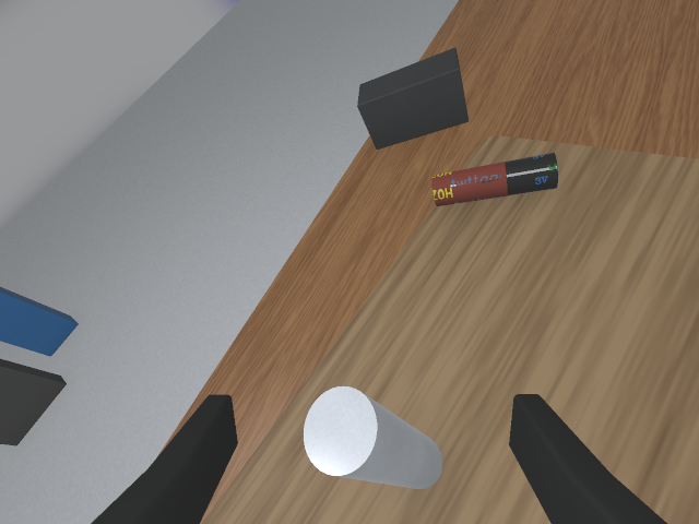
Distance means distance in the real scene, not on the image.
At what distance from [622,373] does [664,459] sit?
0.031 m

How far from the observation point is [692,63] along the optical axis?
214 mm

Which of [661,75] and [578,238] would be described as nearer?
[578,238]

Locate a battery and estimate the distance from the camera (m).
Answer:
(497, 180), 0.204 m

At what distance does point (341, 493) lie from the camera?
16.3cm

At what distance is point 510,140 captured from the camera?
241 mm

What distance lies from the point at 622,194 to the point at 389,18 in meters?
2.595

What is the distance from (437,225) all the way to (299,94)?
223.8 centimetres

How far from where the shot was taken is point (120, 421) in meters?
1.259

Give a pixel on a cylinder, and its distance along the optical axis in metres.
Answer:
(368, 442), 0.088 metres

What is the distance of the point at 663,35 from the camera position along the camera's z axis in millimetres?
237

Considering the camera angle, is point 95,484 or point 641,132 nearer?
point 641,132

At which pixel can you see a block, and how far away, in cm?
(414, 100), 25.9 cm

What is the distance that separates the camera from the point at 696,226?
16.3cm

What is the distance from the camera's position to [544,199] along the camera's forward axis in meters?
0.204

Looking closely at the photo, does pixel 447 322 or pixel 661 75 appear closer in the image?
pixel 447 322

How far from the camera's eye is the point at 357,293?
0.224m

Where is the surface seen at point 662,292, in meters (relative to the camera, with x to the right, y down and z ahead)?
(0.142, 0.014, 0.154)

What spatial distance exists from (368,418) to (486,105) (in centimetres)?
26.8

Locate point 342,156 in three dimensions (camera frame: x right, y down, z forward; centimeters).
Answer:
(-3.3, -49.6, 160.3)
